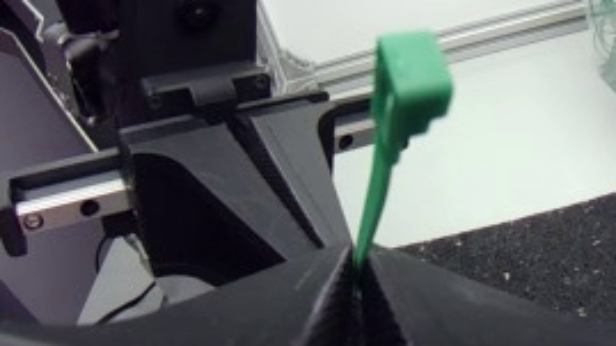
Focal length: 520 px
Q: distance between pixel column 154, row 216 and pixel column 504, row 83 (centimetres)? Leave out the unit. 57.4
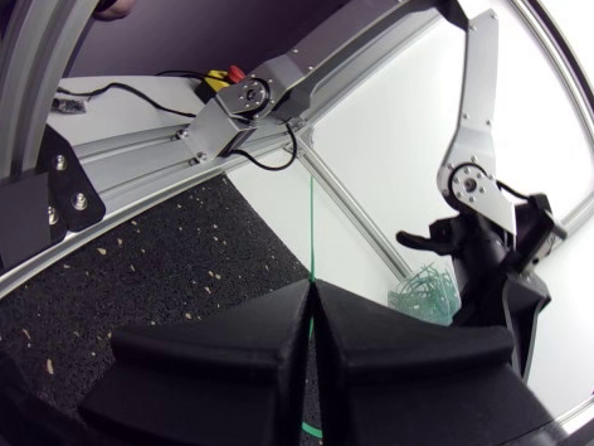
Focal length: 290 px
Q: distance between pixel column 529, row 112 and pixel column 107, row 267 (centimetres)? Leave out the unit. 91.1
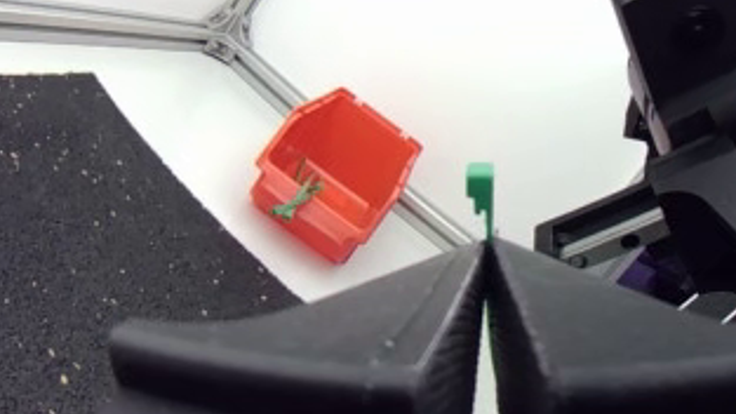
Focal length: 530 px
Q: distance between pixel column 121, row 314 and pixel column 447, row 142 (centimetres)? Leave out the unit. 59.1
